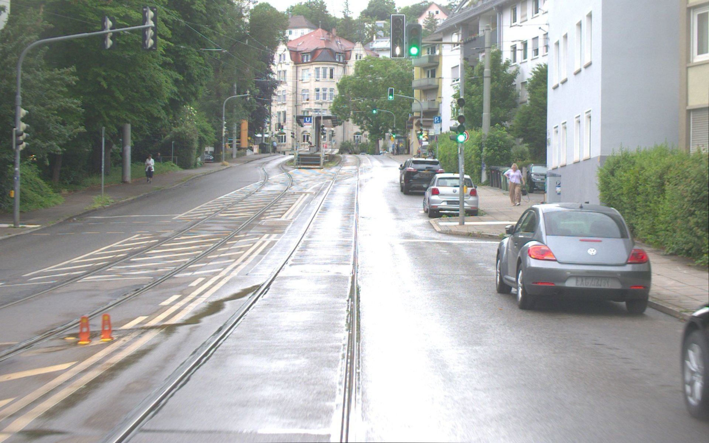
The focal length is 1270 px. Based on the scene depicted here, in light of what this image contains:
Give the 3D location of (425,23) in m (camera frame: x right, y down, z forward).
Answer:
(2.17, -5.69, 37.38)

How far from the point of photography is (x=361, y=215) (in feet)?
136

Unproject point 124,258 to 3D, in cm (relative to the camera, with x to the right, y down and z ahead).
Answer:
(-472, 87, 2622)

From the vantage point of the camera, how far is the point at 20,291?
63.9 feet

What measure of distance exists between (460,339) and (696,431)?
506 centimetres

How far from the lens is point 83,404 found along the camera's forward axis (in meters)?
9.34

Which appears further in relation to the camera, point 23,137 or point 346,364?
point 23,137

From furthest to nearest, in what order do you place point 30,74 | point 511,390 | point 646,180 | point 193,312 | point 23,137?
1. point 23,137
2. point 30,74
3. point 646,180
4. point 193,312
5. point 511,390

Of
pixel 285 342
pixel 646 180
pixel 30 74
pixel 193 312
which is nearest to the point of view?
pixel 285 342

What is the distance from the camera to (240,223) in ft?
125

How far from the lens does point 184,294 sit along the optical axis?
19.0 metres

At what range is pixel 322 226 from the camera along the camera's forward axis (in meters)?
36.6

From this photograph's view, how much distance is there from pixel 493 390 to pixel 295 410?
6.54ft

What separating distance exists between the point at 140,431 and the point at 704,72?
28.3 meters

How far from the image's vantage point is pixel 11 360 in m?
12.1

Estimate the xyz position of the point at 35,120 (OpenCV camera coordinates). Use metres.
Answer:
(-10.78, -3.27, 43.05)

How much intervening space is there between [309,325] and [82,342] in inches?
114

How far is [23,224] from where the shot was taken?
38046 millimetres

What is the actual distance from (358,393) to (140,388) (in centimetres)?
174

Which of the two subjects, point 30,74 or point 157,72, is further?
point 157,72

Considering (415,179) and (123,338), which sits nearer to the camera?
(123,338)

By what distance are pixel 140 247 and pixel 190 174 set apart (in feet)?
161

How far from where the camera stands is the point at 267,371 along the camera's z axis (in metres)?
11.2
